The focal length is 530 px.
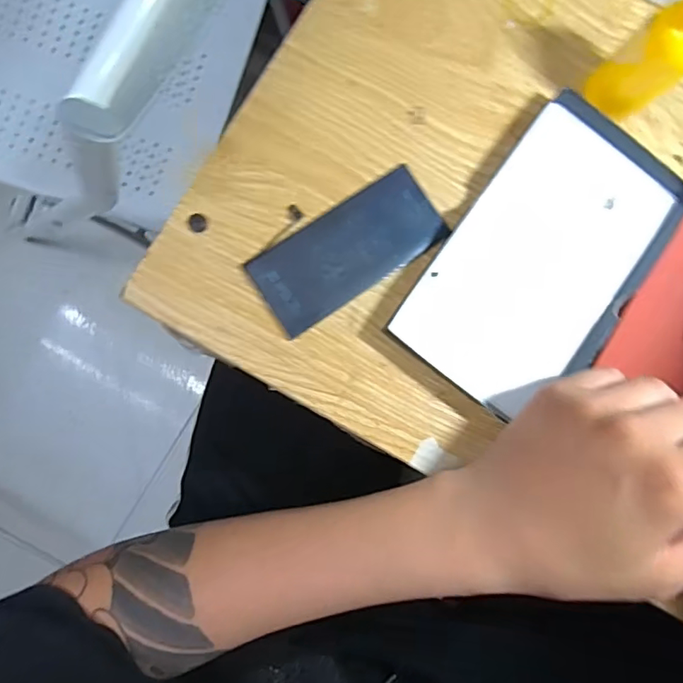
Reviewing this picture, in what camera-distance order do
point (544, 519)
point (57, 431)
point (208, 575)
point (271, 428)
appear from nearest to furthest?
point (544, 519) → point (208, 575) → point (271, 428) → point (57, 431)

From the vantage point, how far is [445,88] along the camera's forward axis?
0.305 metres

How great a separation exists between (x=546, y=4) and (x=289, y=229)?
212 mm

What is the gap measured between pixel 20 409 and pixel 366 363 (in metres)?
0.915

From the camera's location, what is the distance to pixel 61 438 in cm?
98.0

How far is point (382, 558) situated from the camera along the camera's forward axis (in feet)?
0.849

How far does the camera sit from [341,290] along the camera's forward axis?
0.292 metres

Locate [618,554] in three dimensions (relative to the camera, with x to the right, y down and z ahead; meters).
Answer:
(0.114, 0.087, 0.220)

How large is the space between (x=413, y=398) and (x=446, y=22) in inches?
8.78

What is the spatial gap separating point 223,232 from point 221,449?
0.701 feet

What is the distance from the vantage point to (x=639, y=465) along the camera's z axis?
21.8 cm

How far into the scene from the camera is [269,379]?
0.289 meters

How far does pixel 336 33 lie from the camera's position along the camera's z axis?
0.965 feet

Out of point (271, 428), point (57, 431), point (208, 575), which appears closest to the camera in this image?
point (208, 575)

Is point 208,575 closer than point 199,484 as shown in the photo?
Yes

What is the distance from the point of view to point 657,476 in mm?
214

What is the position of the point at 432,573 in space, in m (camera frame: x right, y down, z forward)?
(0.041, 0.105, 0.247)

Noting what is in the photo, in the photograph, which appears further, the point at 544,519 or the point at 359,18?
the point at 359,18

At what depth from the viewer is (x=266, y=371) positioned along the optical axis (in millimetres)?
289

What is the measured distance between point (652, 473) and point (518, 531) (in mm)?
60

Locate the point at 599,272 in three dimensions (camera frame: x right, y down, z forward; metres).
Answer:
(0.155, -0.042, 0.314)

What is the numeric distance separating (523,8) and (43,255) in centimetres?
94.9

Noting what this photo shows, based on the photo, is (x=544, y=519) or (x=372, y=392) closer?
(x=544, y=519)
